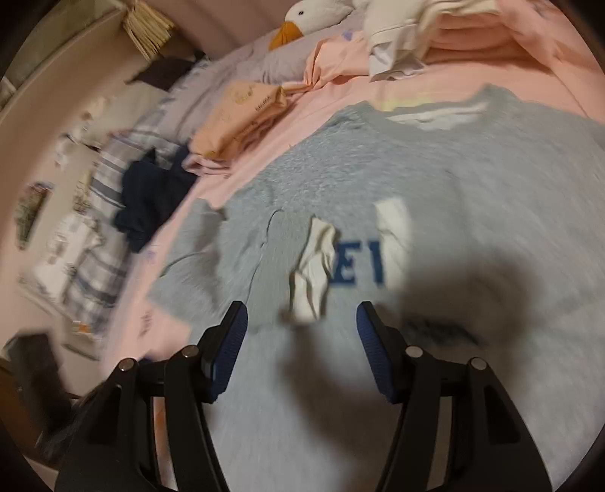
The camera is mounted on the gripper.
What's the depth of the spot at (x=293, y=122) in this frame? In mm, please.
312 mm
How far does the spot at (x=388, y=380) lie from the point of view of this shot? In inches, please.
2.6 in
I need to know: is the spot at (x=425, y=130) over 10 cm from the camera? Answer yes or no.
Yes
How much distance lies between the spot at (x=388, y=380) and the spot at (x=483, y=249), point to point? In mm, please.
92 mm
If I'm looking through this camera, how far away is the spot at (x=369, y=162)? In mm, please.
182 mm
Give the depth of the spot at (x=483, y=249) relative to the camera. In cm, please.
10.2 cm
